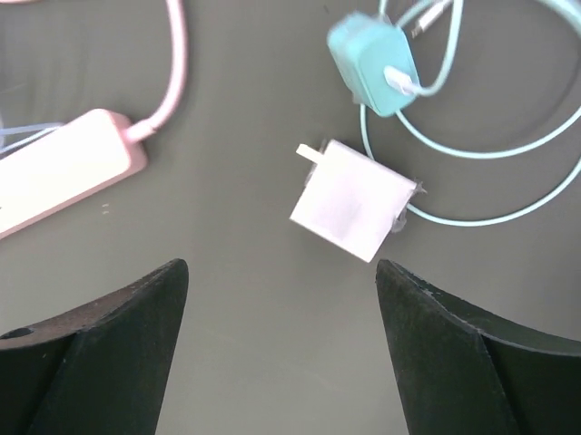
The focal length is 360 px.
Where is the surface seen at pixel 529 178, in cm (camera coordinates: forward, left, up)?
(21.9, -14.9, 2.6)

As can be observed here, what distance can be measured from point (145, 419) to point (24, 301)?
255mm

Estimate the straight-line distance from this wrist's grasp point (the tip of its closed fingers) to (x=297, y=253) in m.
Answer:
0.100

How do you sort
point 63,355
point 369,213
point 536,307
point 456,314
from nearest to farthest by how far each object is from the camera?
point 63,355
point 456,314
point 369,213
point 536,307

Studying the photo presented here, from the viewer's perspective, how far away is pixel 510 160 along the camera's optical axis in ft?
0.719

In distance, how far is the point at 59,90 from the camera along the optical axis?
0.858ft

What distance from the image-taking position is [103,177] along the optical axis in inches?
9.26

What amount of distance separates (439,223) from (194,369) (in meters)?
0.210

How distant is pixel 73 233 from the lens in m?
0.275

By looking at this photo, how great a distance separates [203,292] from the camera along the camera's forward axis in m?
0.264

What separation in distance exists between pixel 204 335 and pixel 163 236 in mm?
81

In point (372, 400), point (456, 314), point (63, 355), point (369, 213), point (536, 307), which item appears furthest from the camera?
point (372, 400)

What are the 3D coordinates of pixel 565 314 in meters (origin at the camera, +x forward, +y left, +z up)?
(0.227, -0.177, -0.060)

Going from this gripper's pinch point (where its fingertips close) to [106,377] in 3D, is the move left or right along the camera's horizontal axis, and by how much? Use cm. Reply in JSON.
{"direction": "left", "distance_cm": 4.0}

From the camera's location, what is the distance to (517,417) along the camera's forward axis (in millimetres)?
62

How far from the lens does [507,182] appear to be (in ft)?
0.726

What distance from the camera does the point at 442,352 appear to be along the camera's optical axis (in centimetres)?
8.6

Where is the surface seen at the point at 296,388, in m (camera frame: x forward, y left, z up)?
(0.263, -0.004, -0.125)

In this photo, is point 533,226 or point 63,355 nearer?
point 63,355

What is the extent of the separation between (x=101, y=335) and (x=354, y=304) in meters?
0.191

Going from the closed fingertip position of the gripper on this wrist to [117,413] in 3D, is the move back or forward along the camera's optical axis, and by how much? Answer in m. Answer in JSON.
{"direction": "back", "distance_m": 0.060}

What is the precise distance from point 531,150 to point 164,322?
22.8cm

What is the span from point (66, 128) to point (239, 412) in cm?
24.0

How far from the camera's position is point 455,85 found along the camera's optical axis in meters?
0.219

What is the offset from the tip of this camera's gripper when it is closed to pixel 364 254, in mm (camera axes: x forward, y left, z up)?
(65, -48, 0)

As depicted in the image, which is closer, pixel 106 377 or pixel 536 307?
pixel 106 377

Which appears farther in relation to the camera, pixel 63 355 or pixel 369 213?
pixel 369 213
